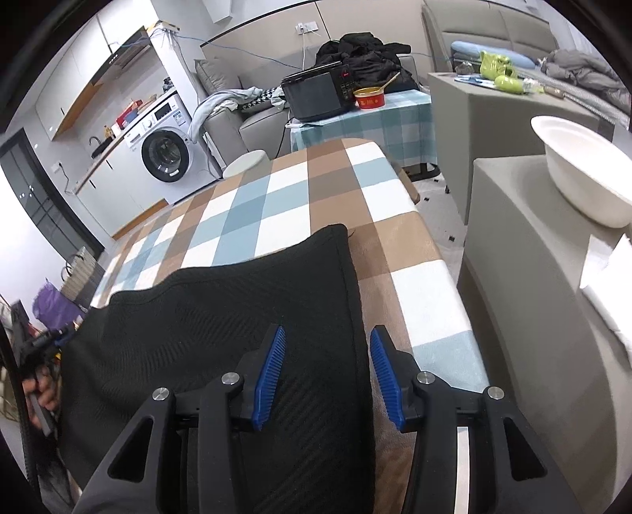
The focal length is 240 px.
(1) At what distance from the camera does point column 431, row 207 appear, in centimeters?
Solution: 80.5
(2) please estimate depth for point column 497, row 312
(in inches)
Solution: 6.9
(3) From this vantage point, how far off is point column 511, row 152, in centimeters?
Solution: 37.4
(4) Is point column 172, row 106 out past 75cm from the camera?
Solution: yes
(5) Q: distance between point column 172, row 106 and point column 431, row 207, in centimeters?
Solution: 180.0
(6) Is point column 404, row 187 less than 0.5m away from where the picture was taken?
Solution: yes
